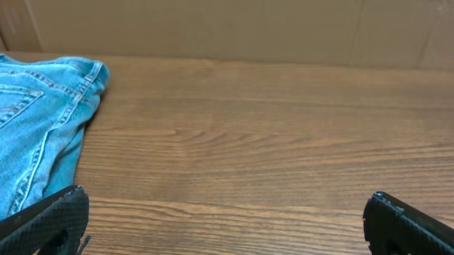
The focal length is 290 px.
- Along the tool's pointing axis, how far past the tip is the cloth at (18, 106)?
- About 23.0cm.
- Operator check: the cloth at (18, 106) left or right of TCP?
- Left.
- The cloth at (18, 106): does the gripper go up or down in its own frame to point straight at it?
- Down.
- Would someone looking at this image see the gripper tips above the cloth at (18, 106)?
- No.
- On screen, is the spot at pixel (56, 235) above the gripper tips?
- No.
